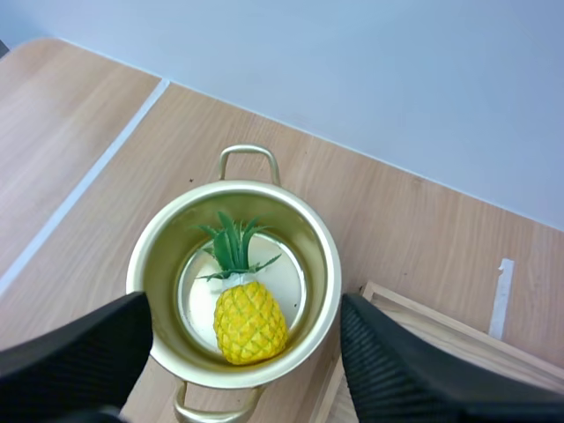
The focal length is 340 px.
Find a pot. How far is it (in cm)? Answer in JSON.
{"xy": [169, 260], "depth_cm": 30.8}
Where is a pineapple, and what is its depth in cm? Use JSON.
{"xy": [249, 323], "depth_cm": 26.1}
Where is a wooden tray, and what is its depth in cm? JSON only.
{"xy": [441, 330], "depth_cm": 31.5}
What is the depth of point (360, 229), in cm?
36.9
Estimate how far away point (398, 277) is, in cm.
34.6
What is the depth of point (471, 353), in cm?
30.6
